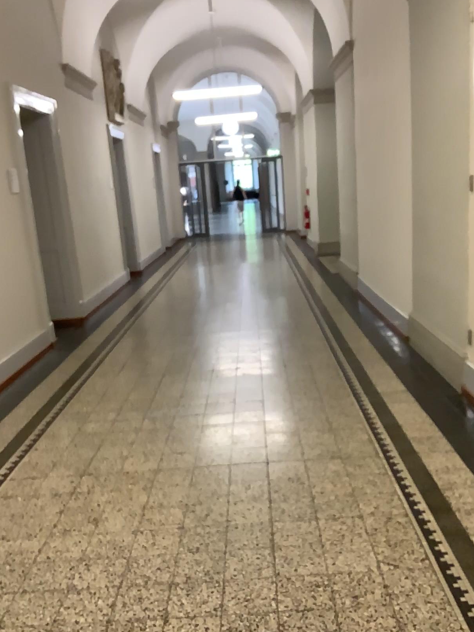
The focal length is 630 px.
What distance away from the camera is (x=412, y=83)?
190 inches

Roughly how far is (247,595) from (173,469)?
1.17 metres

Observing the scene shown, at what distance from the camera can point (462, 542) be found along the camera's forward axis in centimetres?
253

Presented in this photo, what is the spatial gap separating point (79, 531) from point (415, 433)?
192 centimetres

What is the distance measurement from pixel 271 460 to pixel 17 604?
1.49 m

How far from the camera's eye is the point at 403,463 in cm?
327

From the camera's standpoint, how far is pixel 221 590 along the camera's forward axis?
2.36 m

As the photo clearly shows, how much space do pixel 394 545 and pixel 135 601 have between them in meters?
1.05

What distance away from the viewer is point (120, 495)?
124 inches

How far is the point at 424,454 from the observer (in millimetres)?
3338

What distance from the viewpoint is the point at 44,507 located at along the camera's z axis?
3074mm

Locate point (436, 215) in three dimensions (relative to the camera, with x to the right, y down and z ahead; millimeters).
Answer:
(1459, -734, 4613)

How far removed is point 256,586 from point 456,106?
3173 millimetres

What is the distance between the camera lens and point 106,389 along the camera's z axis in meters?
4.84

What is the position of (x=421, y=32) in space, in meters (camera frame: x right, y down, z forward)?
(1.31, -2.01, 4.50)

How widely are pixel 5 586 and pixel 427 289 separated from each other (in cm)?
366

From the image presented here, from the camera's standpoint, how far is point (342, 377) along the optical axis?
4717mm

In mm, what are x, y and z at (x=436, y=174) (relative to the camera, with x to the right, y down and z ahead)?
(1430, -1015, 4523)
